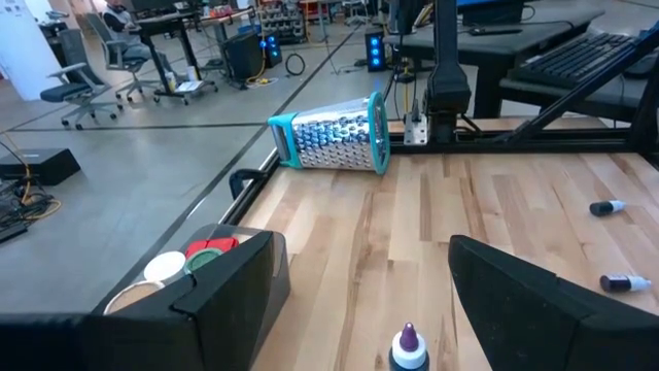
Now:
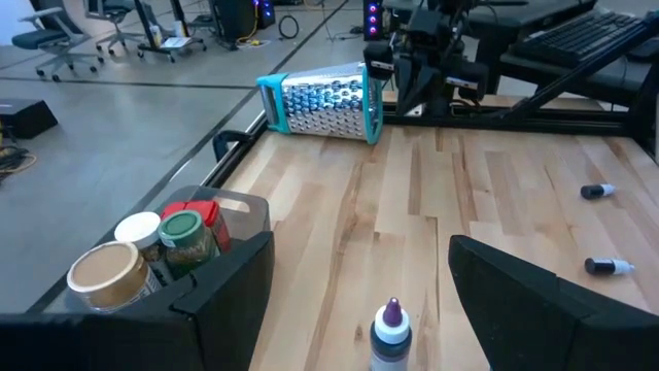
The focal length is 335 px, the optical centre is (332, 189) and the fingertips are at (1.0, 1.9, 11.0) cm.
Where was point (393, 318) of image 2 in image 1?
[409, 343]
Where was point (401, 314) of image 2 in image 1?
[416, 339]
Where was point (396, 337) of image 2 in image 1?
[414, 362]
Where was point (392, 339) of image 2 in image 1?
[410, 364]
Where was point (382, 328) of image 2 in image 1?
[399, 353]
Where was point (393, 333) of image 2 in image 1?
[411, 358]
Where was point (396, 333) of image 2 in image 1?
[414, 358]
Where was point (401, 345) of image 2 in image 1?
[419, 369]
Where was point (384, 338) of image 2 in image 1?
[402, 363]
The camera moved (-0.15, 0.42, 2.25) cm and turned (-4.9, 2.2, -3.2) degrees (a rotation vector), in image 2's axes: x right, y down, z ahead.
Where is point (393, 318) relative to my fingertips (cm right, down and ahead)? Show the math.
Same point in image 1: (409, 343)
Lens distortion: small
Without the rotation = (409, 343) rotated by (4.9, -2.2, 3.2) degrees = (386, 312)
Parallax in x = 386 - 393 = -7 px, too small to triangulate
Depth ≈ 25.6 cm
Right of the camera = (x - centre x) · depth / focal length = (393 - 332) · 25.6 / 335 = 4.7 cm
Down from the camera = (y - centre y) · depth / focal length = (318 - 189) · 25.6 / 335 = 9.9 cm
From the fingertips = (right, down, depth) - fingertips = (4.7, 9.9, 25.6) - (1.0, 1.9, 11.0) = (3.7, 8.0, 14.6) cm
Is that point where the fingertips would close? no
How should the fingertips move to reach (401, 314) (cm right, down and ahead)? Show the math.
Same point in image 1: (416, 339)
Lens distortion: small
Without the rotation = (416, 339) rotated by (4.9, -2.2, 3.2) degrees = (393, 309)
Parallax in x = 393 - 401 = -8 px, too small to triangulate
Depth ≈ 25.9 cm
Right of the camera = (x - centre x) · depth / focal length = (401 - 332) · 25.9 / 335 = 5.3 cm
Down from the camera = (y - centre y) · depth / focal length = (314 - 189) · 25.9 / 335 = 9.7 cm
From the fingertips = (right, down, depth) - fingertips = (5.3, 9.7, 25.9) - (1.0, 1.9, 11.0) = (4.3, 7.8, 14.9) cm
Is that point where the fingertips would close? no
